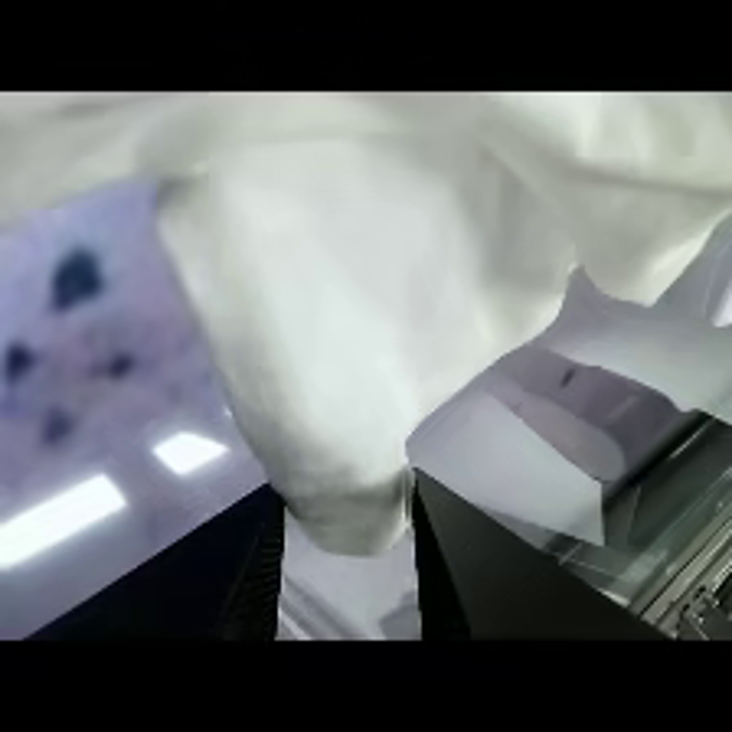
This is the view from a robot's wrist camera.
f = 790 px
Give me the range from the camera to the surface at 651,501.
~42.5 cm
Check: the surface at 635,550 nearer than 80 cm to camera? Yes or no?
yes
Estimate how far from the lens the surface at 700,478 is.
~43.5 cm
